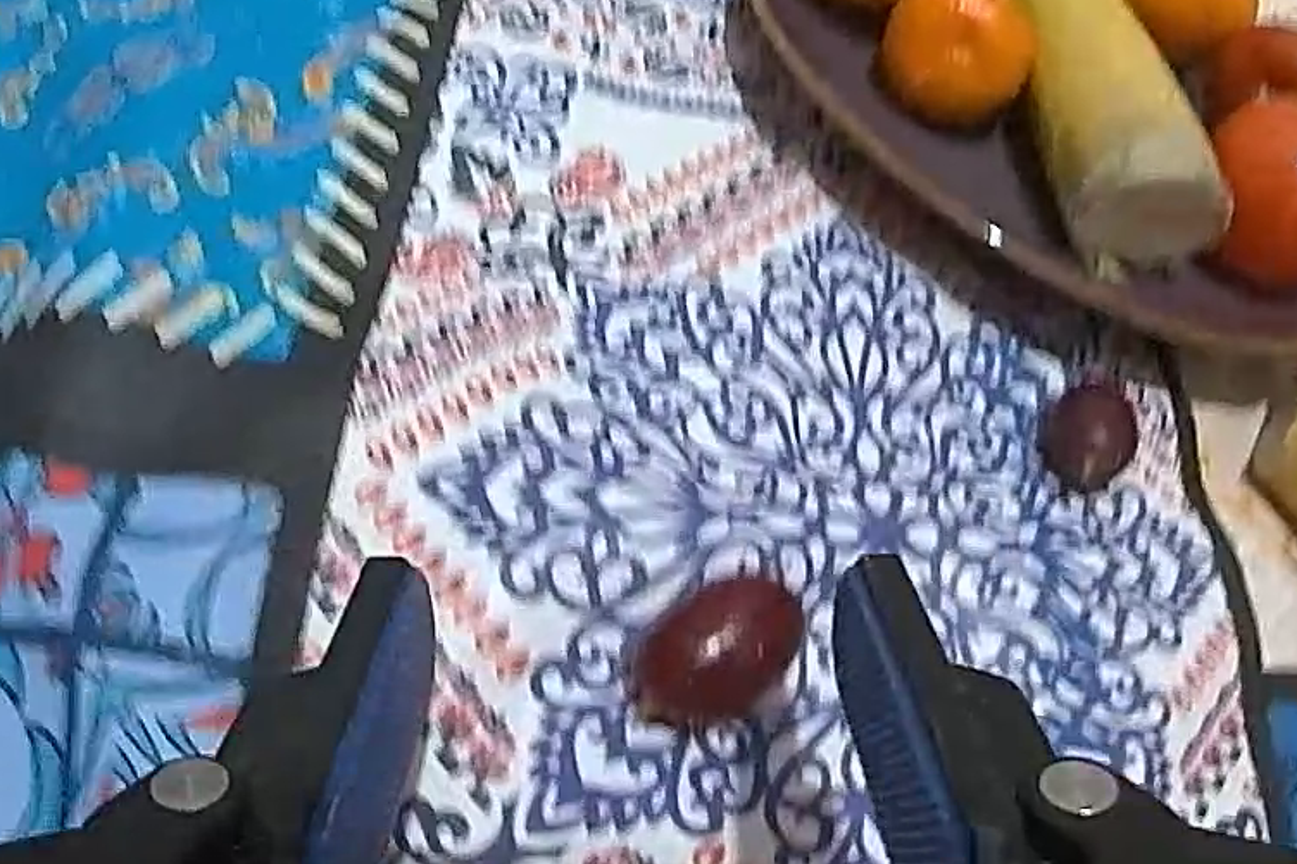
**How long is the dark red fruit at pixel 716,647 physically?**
around 1.1 inches

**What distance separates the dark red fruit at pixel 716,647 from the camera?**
around 5.7 inches

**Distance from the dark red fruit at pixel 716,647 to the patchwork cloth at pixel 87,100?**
around 6.7 inches

